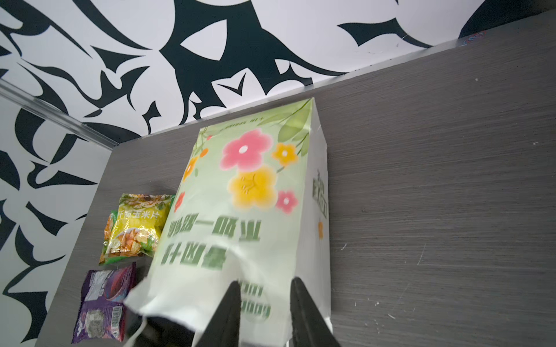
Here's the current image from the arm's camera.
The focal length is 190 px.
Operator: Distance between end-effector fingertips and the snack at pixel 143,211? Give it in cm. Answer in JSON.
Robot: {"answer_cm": 42.3}
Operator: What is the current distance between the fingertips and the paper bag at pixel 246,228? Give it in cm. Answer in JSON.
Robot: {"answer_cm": 11.3}
